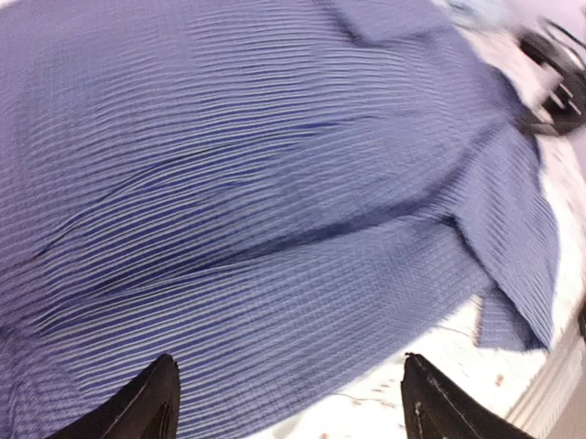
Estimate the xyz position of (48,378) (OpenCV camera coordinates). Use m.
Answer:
(-0.163, 0.110, 0.147)

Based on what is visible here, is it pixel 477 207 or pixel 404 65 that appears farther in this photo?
pixel 404 65

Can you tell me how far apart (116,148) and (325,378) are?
227 mm

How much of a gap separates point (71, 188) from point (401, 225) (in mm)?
264

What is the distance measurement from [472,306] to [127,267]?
0.310m

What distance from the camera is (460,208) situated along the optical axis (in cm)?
28.1

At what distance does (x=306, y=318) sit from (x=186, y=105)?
186mm

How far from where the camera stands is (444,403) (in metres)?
0.063

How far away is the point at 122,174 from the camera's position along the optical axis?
7.89 inches

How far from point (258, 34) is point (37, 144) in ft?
0.722

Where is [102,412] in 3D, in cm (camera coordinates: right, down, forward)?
(-4.6, 4.8, 5.6)

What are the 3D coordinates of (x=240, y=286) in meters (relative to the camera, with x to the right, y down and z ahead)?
(-0.034, 0.048, 0.205)

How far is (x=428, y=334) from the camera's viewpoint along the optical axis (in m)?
0.247

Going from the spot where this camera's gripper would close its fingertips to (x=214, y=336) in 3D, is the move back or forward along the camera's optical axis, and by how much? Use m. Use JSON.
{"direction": "forward", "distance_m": 0.098}

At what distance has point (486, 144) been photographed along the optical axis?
315 mm

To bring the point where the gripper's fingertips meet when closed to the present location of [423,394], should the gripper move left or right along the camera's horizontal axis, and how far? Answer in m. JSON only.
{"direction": "right", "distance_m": 0.039}

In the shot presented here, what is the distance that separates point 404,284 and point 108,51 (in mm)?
324

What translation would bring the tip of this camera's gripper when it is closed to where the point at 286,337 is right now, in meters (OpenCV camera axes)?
(-0.003, 0.032, 0.111)

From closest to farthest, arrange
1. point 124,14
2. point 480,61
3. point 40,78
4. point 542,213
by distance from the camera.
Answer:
point 40,78
point 124,14
point 542,213
point 480,61

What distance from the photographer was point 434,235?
0.861ft

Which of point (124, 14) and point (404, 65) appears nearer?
point (124, 14)

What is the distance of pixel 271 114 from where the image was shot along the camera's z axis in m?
0.247

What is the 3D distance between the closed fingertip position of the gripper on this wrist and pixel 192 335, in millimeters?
117

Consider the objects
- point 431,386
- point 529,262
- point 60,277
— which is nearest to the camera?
point 431,386

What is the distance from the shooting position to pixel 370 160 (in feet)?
0.859

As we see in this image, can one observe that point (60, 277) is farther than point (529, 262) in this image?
No

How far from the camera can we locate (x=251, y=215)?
22.0 centimetres
